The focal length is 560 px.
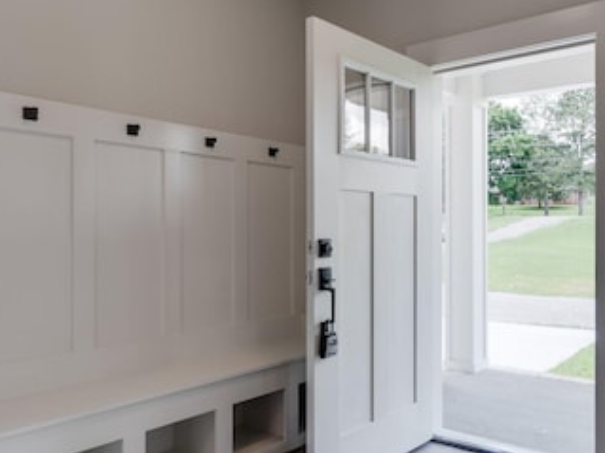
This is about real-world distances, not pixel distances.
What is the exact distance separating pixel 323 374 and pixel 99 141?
139cm

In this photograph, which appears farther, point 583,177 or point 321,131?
point 583,177

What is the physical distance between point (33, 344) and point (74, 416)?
42cm

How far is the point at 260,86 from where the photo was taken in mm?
3354

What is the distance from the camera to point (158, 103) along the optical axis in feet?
9.37

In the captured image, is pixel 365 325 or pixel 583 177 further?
pixel 583 177

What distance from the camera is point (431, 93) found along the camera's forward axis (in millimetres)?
2970

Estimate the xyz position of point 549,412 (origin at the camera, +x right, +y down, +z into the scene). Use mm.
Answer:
(1557, 1170, 3363)

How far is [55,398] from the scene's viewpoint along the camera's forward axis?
229cm

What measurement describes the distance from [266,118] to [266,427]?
1.73 meters

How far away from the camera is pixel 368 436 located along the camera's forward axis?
8.53 ft

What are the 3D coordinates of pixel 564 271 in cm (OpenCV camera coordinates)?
(284, 49, 573)

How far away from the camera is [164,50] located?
2.88 metres

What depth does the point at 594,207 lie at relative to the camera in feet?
7.62

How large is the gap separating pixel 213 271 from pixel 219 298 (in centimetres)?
14

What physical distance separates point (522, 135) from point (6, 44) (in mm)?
4525

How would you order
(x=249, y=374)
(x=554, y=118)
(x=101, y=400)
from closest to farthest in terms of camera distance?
(x=101, y=400) → (x=249, y=374) → (x=554, y=118)

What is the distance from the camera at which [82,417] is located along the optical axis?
214cm

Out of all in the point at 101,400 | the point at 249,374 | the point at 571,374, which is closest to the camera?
the point at 101,400

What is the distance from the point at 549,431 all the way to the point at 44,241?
2747 mm

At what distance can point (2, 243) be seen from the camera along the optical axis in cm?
229

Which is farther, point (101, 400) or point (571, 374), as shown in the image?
point (571, 374)

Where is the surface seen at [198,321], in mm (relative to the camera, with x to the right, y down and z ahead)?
(-497, 469, 2901)
